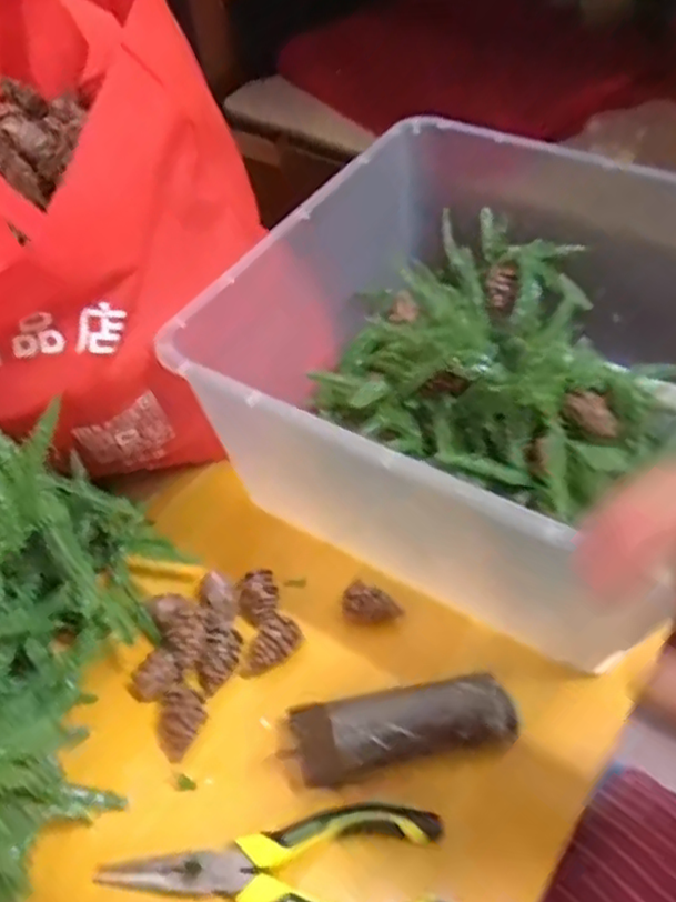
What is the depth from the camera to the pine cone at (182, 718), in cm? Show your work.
Edges: (178, 684), (178, 763)
True size parallel to the image plane: about 4.2 cm
Size in the image = 763 - 684 = 79 px
Focal length: about 750 px
Depth = focal length * true size / size in the image = 750 * 4.2 / 79 = 39.9 cm
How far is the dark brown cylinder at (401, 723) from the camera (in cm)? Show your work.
Edges: (287, 753), (511, 698)
True size parallel to the image plane: about 11.7 cm
Size in the image = sqrt((511 - 287)^2 + (753 - 698)^2) = 231 px
Depth = focal length * true size / size in the image = 750 * 11.7 / 231 = 38.0 cm
